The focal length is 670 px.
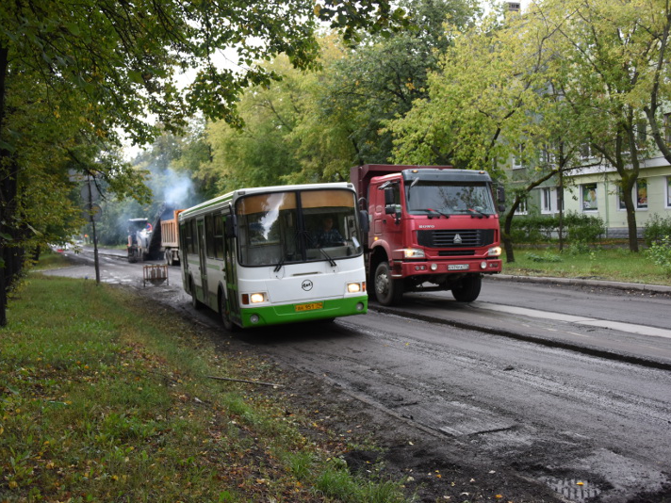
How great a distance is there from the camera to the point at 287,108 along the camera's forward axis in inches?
1684

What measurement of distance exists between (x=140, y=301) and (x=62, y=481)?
599 inches

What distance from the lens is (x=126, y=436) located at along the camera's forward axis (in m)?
5.14

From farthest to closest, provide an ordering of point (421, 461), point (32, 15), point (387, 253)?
point (387, 253)
point (421, 461)
point (32, 15)

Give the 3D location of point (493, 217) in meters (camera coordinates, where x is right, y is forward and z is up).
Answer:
(3.52, 14.98, 0.77)

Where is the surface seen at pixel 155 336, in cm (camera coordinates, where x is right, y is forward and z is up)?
(-302, 1129, -143)

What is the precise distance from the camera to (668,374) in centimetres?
765

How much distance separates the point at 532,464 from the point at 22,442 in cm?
374

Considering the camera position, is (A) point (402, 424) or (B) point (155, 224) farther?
(B) point (155, 224)

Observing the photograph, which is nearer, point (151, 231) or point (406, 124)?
point (406, 124)

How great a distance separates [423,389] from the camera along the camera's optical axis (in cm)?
751

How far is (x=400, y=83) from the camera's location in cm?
3064

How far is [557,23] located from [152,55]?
738 inches

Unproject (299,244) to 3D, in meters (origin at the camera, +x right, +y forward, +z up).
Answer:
(-0.61, 11.29, 0.12)

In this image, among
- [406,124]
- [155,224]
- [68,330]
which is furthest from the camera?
[155,224]

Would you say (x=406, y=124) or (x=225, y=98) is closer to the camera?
(x=225, y=98)

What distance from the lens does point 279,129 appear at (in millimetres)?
44094

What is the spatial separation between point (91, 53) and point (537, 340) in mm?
7385

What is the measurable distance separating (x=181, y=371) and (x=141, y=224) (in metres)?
44.5

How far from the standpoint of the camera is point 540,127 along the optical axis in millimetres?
25672

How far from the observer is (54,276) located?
28141 mm

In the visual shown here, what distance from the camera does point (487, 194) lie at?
15156 mm

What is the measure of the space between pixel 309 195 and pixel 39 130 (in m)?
4.83
